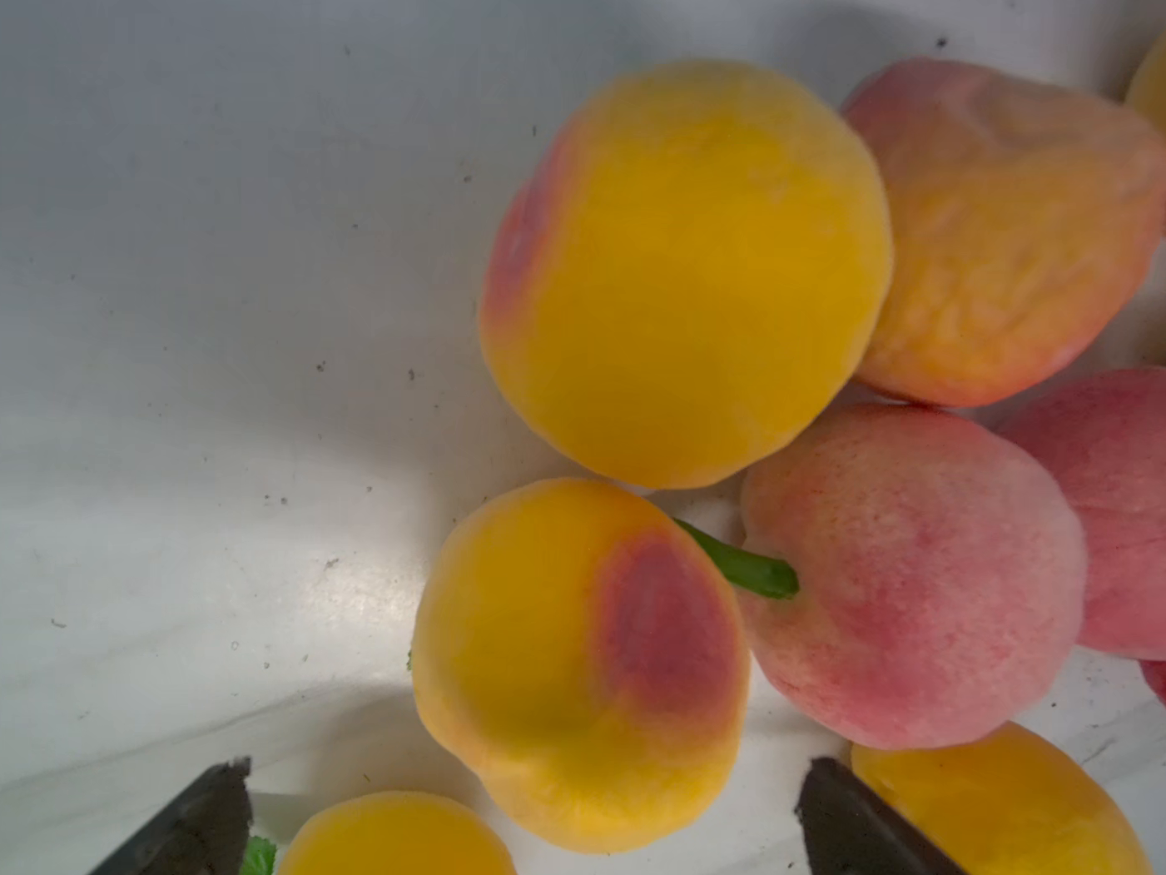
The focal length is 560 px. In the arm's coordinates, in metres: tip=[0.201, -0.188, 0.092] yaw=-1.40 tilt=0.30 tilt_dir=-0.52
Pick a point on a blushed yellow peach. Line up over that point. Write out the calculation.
Blushed yellow peach: pixel (573, 666)
Spot straight below the gripper: (495, 729)
Error right in the picture ≈ 0.014 m
Error up in the picture ≈ 0.013 m
Picture right, in the arm's axes = (cos(yaw), sin(yaw)) = (cos(-1.40), sin(-1.40)) = (0.170, -0.985)
Picture up, in the arm's axes = (-sin(yaw), cos(yaw)) = (0.985, 0.170)
Move = error right × picture right + error up × picture up = 0.014 × (0.170, -0.985) + 0.013 × (0.985, 0.170) = (0.015, -0.012) m
New position = tip + move = (0.201, -0.188) + (0.015, -0.012) = (0.216, -0.200) m
Distance to move = √(0.015² + (-0.012)²) = 0.019 m
Already lined up (within 0.02 m)? 0.019 < 0.02, so yes
